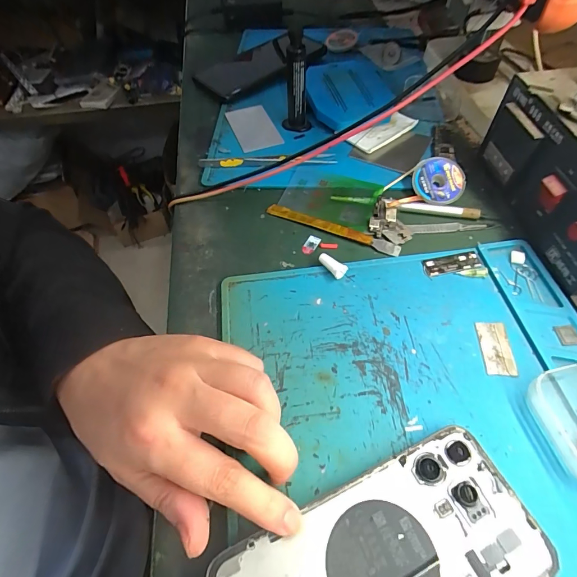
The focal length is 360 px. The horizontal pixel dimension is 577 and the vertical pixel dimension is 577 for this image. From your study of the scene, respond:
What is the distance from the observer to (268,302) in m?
0.27

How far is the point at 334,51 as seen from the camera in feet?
1.57

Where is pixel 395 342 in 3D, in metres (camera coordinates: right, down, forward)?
(0.074, 0.038, 0.250)

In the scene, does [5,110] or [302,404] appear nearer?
[302,404]

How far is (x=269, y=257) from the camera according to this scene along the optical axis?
297mm

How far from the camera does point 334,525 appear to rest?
0.18 m

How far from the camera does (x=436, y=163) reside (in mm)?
323

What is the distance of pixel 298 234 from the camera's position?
0.31 m

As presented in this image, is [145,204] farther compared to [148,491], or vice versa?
[145,204]

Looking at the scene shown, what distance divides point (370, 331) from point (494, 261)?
0.12 meters

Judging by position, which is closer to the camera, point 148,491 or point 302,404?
point 148,491

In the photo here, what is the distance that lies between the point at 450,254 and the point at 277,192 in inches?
6.48

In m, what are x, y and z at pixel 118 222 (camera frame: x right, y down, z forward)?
(-0.592, -0.230, 1.255)

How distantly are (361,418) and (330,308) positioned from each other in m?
0.08

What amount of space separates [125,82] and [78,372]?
94.1cm

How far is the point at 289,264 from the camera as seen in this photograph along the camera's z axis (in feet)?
0.96

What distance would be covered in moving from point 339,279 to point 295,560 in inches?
6.98

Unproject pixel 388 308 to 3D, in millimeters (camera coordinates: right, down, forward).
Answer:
(73, 15, 264)

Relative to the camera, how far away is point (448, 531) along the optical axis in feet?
0.59

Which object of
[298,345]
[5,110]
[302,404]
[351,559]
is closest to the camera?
[351,559]

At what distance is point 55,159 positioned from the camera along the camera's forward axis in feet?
3.96

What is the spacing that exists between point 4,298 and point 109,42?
3.093ft

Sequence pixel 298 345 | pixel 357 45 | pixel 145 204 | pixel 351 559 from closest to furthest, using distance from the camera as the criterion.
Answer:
pixel 351 559
pixel 298 345
pixel 357 45
pixel 145 204
